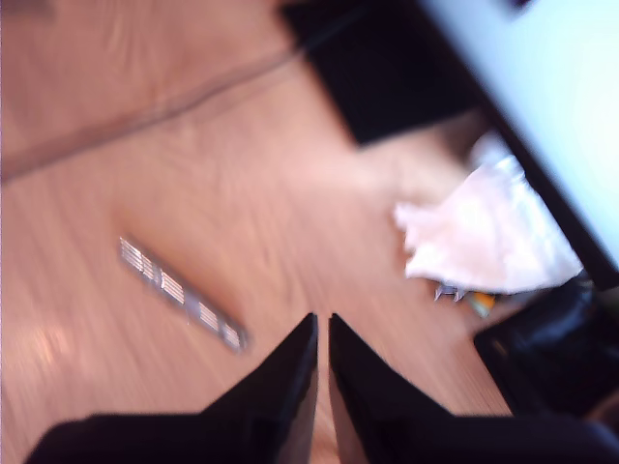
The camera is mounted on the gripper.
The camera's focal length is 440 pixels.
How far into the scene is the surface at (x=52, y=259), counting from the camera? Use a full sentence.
Looking through the camera, the surface at (x=52, y=259) is about 31.9 centimeters away.
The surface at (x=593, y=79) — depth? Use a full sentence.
Looking through the camera, the surface at (x=593, y=79) is about 23.3 centimeters away.
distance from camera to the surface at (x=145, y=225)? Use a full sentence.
From the lens, the surface at (x=145, y=225) is about 34.2 centimeters away.
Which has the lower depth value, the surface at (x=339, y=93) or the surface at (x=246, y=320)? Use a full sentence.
Depth-wise, of the surface at (x=339, y=93) and the surface at (x=246, y=320), the nearer is the surface at (x=246, y=320).
